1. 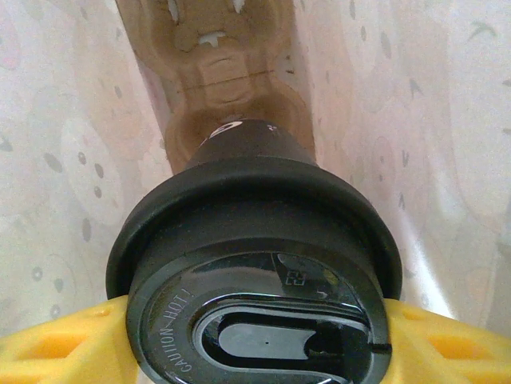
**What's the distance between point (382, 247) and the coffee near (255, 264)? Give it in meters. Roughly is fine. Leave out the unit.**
0.04

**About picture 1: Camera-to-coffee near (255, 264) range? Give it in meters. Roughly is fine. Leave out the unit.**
0.07

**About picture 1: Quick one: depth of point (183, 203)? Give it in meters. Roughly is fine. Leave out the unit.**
0.08

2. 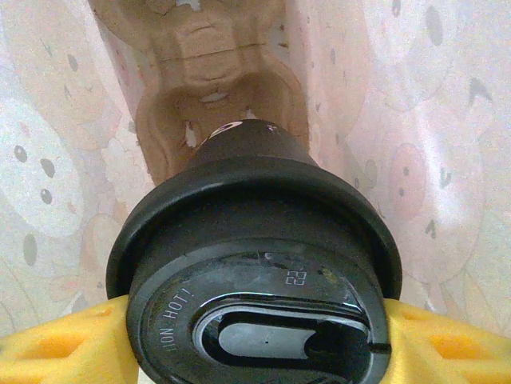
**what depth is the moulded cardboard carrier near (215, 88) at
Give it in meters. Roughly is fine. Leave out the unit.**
0.20

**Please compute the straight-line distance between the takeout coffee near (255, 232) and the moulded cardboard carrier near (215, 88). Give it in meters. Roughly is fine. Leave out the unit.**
0.15

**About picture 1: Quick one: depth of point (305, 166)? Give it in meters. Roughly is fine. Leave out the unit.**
0.08

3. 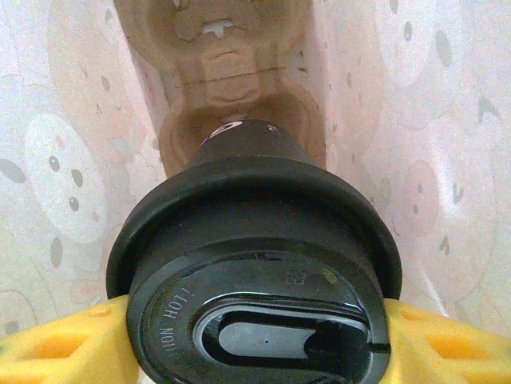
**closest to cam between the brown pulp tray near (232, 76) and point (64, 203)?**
point (64, 203)

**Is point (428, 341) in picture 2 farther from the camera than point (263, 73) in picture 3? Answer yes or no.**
No

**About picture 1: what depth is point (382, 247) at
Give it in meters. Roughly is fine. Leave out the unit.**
0.08

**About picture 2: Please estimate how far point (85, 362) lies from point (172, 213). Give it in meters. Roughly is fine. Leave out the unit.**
0.04

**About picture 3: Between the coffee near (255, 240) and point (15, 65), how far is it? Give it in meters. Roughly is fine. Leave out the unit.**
0.09

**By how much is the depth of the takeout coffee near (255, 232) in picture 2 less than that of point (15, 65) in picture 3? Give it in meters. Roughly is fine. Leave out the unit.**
0.03

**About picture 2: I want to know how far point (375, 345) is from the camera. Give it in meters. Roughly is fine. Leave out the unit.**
0.08

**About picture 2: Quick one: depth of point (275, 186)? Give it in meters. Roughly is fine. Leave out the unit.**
0.08

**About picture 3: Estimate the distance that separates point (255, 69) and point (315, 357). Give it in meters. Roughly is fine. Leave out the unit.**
0.17

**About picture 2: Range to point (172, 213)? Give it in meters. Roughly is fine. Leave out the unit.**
0.08

